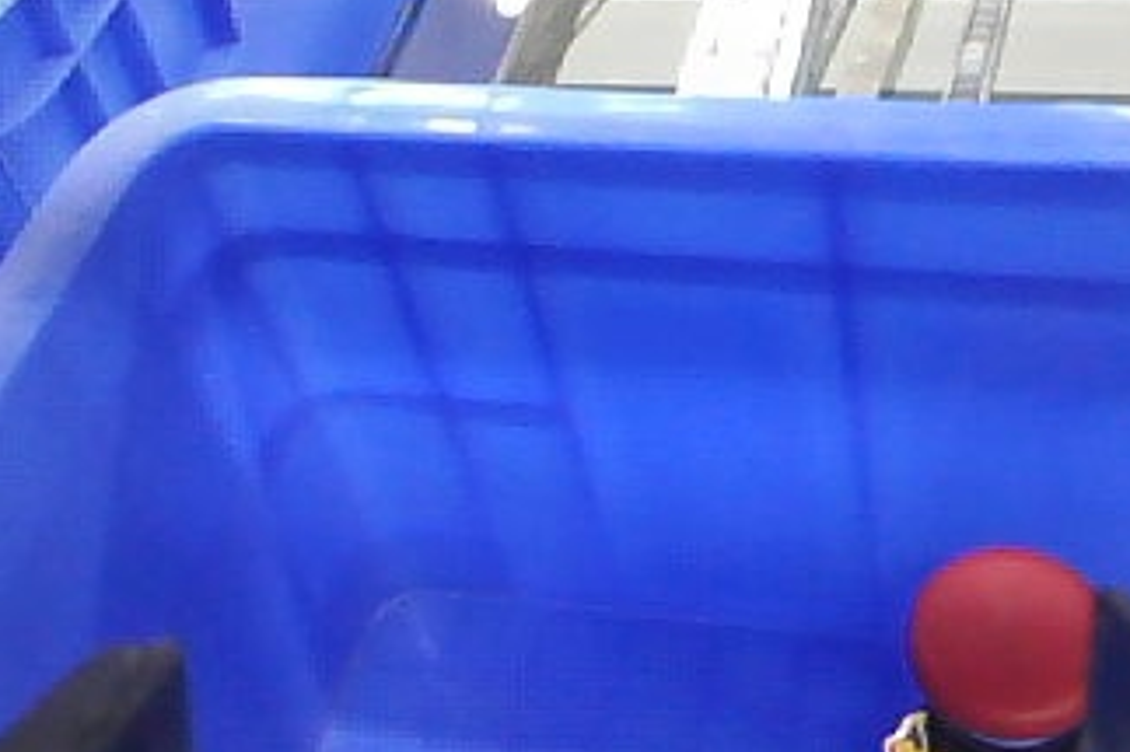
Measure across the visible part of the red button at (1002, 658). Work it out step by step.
Real span ~ 3.4 cm
Opposite edges: (1002, 550), (1002, 739)
Span in pixels = 739 - 550 = 189 px
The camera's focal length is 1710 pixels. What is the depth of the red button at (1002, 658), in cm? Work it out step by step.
Distance = focal length * real span / span in pixels = 1710 * 3.4 / 189 = 30.8 cm
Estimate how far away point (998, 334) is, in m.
0.312
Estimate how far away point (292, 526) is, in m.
0.382
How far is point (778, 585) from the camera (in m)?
0.387
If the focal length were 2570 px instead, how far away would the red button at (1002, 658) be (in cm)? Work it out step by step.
Distance = focal length * real span / span in pixels = 2570 * 3.4 / 189 = 46.2 cm
